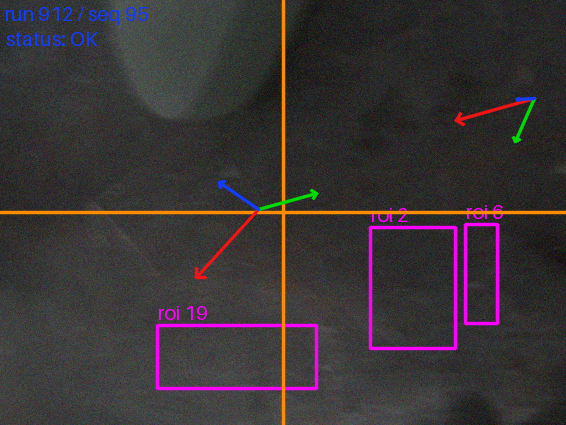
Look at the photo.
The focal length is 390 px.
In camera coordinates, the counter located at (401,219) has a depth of 0.092 metres.
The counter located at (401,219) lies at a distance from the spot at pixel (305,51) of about 0.046 metres.
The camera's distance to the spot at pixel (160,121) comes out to 0.153 metres.
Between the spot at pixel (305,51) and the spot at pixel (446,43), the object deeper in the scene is the spot at pixel (305,51).
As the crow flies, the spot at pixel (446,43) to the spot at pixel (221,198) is 0.086 metres.
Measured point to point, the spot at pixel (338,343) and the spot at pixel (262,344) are 0.038 metres apart.
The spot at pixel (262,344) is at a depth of 0.143 metres.
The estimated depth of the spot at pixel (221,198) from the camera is 0.139 metres.
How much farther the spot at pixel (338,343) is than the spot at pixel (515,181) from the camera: 0.043 metres.
